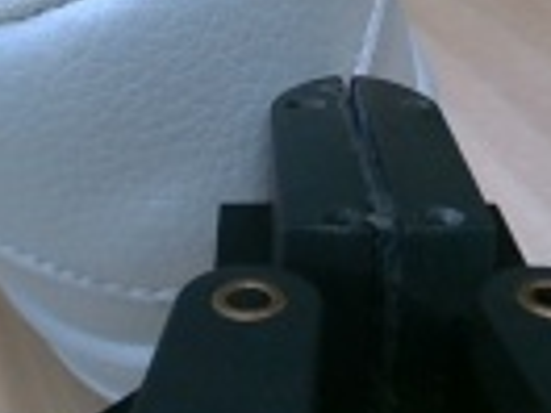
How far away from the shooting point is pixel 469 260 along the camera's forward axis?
0.258 feet

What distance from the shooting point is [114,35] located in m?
0.10

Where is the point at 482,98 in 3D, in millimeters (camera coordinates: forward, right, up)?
(179, 41, 22)

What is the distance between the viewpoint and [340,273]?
0.08 meters

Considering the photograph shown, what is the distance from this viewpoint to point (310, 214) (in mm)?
81

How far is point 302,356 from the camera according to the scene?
2.62 inches

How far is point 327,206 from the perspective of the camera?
82 millimetres

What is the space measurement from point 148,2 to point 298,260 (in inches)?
1.53

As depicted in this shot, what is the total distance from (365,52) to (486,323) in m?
0.06

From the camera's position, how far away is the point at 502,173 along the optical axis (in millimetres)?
171

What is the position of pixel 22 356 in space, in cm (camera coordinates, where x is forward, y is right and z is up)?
(17.9, -4.9, -2.9)

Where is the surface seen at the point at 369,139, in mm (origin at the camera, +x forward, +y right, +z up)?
(94, 10, 7)

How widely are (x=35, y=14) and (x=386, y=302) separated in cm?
5.0

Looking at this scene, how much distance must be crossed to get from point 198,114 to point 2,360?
3.61 inches

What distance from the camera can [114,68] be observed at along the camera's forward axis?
104 millimetres

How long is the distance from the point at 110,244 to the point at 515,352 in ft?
0.21

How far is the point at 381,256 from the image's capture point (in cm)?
7.9
